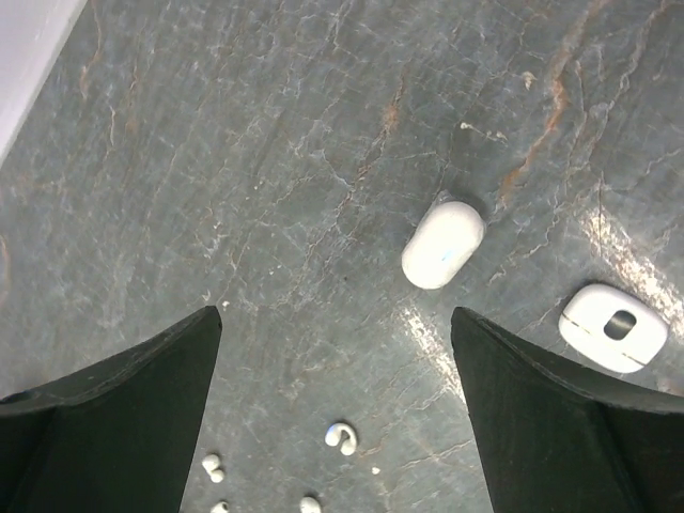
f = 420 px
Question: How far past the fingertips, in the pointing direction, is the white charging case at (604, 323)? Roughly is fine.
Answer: 2 inches

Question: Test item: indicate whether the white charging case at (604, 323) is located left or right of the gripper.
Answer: right

